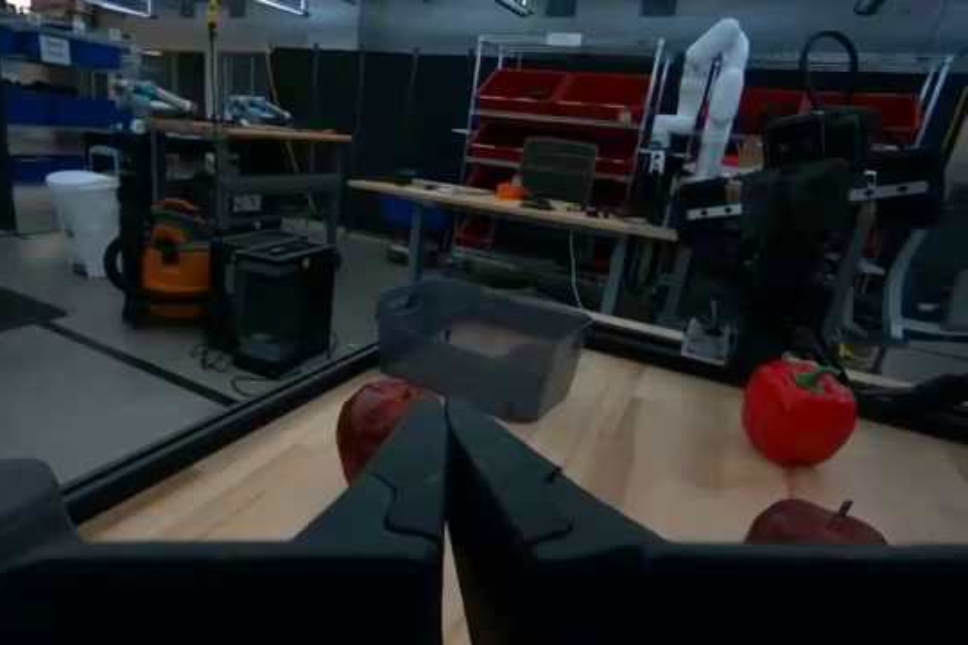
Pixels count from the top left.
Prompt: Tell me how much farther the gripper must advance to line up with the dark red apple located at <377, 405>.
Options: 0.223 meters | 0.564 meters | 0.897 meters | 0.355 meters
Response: 0.223 meters

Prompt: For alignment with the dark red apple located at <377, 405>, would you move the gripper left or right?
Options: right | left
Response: left

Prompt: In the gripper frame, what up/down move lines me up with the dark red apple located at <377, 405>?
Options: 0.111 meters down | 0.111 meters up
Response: 0.111 meters down

